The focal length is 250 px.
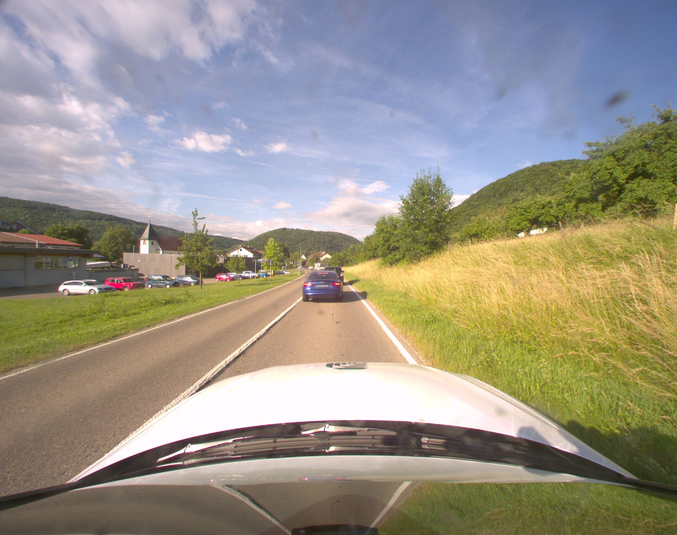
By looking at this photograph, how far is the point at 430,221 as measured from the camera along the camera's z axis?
19190mm

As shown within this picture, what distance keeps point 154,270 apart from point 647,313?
68778 millimetres

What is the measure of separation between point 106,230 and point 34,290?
63737 mm

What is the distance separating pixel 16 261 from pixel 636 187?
58256 millimetres

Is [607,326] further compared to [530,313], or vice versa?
[530,313]

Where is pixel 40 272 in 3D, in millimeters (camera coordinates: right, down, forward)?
(-38930, 875, 32578)

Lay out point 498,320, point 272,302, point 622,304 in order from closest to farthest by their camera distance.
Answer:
point 622,304 < point 498,320 < point 272,302

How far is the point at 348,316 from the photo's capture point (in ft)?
25.7

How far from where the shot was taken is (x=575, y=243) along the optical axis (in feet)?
26.6

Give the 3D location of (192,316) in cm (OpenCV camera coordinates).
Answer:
(-482, 158, 809)

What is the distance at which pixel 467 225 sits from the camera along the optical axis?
42700 millimetres

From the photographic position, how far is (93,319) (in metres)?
10.0

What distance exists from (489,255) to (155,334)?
474 inches

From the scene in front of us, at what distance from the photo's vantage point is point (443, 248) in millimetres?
20359

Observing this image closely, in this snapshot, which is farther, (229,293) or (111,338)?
(229,293)

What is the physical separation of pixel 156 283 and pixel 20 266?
14502 millimetres

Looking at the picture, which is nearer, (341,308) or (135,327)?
(135,327)

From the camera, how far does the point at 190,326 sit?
653 centimetres

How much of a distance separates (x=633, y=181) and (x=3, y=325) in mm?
29633

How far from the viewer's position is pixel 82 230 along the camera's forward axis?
77.2 meters

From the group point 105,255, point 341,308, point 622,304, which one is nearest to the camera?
point 622,304

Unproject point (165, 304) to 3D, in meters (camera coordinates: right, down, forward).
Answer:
(-8.98, 1.91, 12.82)

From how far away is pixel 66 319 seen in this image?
971cm
